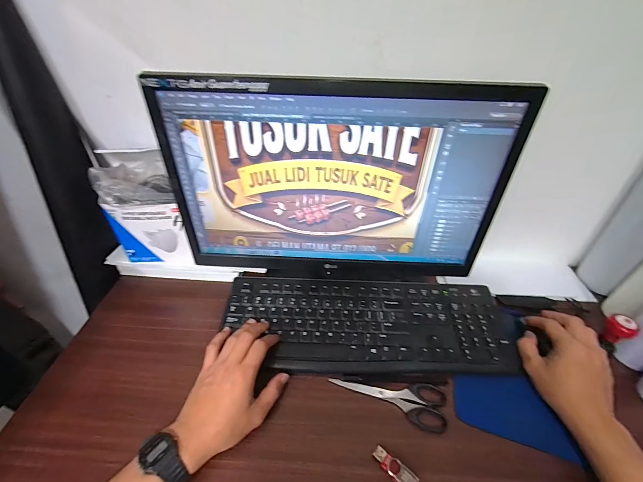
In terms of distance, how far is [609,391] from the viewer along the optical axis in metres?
0.361

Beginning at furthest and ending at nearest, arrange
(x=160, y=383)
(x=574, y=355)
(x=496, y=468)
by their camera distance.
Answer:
(x=160, y=383)
(x=574, y=355)
(x=496, y=468)

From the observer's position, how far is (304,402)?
38.5 centimetres

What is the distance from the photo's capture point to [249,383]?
355 millimetres

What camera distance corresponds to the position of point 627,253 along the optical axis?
19.39 inches

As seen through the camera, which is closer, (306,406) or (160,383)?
(306,406)

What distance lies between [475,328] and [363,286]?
181 millimetres

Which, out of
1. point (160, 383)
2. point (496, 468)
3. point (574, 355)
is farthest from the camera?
point (160, 383)

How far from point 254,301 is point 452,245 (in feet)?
1.054

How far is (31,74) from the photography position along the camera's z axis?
1.338ft

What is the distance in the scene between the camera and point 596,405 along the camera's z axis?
1.133ft

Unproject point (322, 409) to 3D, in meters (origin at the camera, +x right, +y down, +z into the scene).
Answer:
(0.001, 0.220, 0.380)

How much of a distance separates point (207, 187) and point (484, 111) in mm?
350

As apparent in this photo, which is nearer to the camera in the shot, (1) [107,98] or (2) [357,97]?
(2) [357,97]

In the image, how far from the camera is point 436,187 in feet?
1.242

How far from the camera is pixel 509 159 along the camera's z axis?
353 millimetres

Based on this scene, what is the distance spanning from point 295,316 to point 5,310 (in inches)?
59.97

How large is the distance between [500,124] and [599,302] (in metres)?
0.438

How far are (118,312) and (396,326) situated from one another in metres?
0.467

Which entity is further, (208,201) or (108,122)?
(108,122)

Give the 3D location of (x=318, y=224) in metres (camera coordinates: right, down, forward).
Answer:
(-0.005, -0.024, 0.422)

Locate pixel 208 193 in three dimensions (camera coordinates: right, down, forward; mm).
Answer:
(-155, -65, 402)

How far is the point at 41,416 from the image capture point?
14.27 inches
